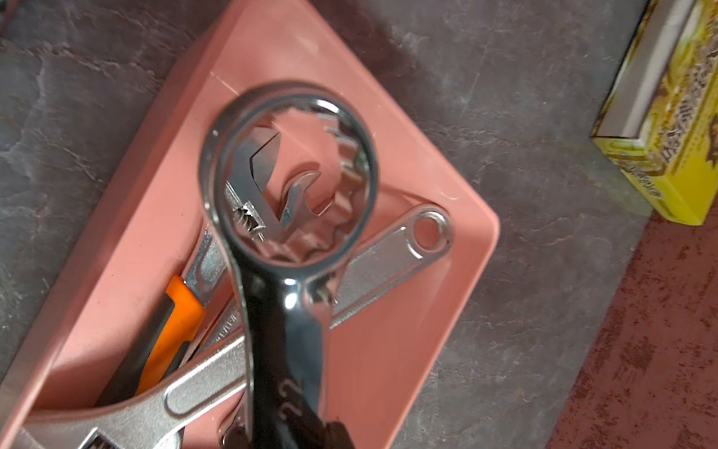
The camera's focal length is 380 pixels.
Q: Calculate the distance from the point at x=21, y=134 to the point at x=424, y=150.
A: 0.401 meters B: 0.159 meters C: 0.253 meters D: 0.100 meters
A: B
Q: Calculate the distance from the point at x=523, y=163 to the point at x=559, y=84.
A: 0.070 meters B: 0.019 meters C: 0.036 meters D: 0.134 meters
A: A
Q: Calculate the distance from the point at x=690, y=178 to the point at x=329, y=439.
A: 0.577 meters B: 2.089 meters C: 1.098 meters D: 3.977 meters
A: A
